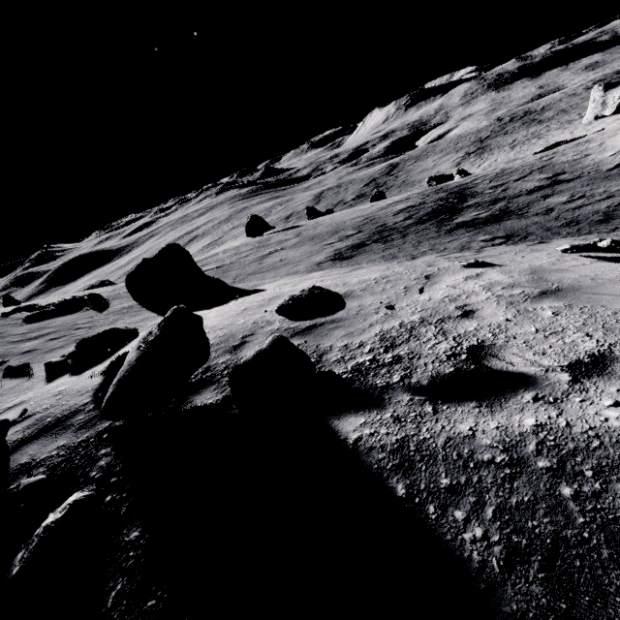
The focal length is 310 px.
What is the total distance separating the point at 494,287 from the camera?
5.94 m

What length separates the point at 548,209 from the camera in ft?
45.5

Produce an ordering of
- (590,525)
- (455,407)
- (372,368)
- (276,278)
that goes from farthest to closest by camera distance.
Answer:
(276,278) → (372,368) → (455,407) → (590,525)

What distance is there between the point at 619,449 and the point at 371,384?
2135 mm

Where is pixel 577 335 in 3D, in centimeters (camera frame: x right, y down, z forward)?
(315, 30, 365)

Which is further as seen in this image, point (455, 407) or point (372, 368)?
point (372, 368)

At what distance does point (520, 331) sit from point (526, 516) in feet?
8.49

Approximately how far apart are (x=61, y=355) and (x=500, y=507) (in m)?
10.4

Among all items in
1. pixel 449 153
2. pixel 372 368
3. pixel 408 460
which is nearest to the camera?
pixel 408 460

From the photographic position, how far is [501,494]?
2.26 meters

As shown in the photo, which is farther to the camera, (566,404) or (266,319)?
(266,319)

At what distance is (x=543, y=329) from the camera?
397 cm

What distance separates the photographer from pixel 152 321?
1044 cm

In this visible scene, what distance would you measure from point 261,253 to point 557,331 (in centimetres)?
1754

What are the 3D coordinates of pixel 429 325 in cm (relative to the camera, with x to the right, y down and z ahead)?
(193, 24, 501)

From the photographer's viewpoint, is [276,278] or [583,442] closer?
[583,442]

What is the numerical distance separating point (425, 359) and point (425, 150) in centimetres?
8867

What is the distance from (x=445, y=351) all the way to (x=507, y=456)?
1769 millimetres

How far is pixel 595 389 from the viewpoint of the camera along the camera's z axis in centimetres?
276

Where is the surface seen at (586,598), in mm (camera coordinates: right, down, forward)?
(1582, 1649, 1773)

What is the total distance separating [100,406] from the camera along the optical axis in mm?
5020

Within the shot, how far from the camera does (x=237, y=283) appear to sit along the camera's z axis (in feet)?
45.4

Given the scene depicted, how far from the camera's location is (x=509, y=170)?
75.9 feet
